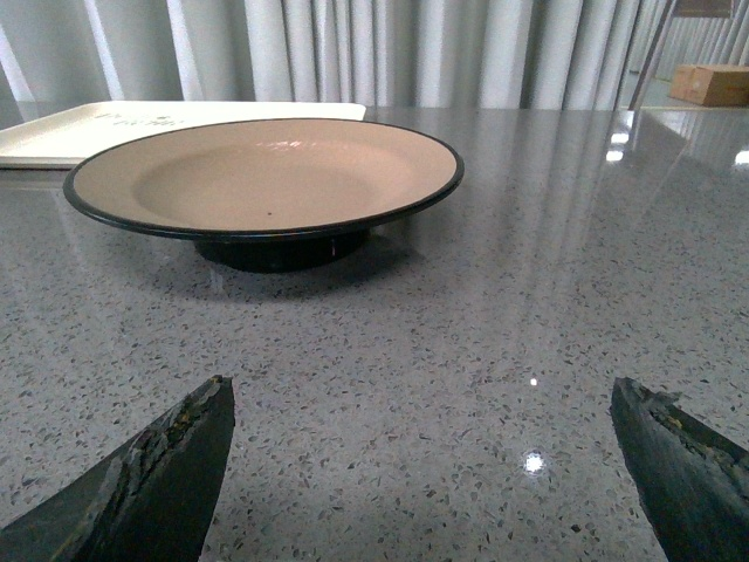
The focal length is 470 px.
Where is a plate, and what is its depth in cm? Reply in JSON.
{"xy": [274, 180], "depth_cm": 33.4}
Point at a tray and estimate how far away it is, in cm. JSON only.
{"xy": [55, 141], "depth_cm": 50.7}
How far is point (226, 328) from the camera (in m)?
0.213
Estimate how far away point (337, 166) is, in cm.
34.1
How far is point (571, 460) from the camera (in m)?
0.150
